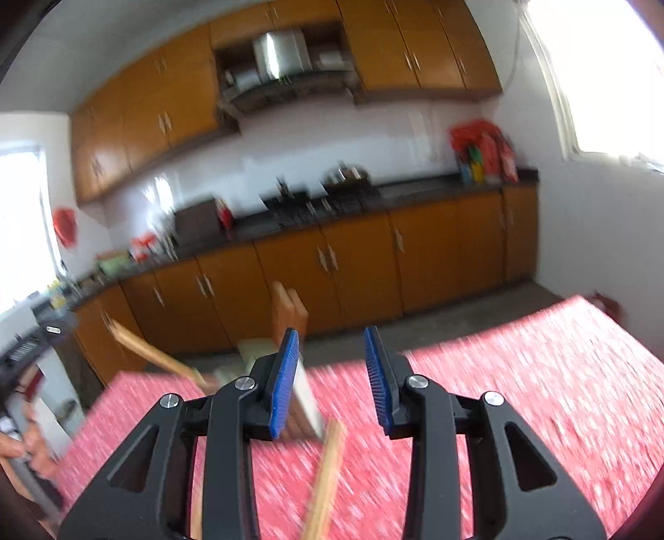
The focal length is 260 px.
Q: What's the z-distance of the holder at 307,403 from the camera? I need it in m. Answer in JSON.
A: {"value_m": 0.29}
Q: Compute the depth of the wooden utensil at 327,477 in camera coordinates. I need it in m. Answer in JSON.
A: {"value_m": 0.24}
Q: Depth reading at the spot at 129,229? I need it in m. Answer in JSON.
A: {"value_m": 1.85}
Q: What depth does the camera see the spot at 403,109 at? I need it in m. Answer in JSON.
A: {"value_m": 1.66}
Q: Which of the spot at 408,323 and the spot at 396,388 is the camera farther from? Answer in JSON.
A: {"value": "spot at 408,323"}
